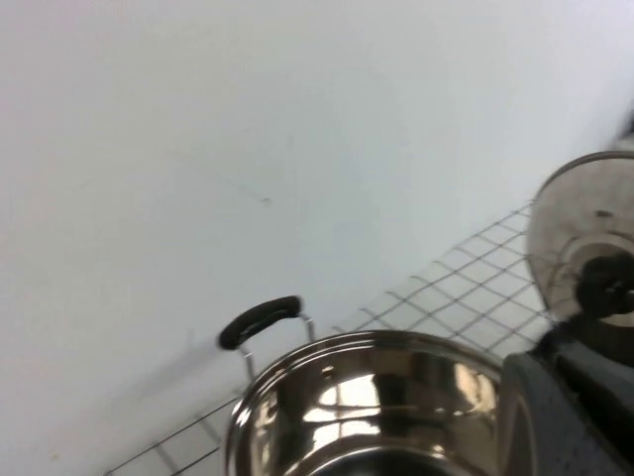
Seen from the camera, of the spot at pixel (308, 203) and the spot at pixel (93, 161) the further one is the spot at pixel (308, 203).
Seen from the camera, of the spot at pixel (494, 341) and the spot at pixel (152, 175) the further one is the spot at pixel (494, 341).
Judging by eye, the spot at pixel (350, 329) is 68.9 centimeters from the camera.
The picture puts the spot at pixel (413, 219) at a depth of 74.8 centimeters.
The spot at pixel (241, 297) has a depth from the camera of 61.2 centimeters.
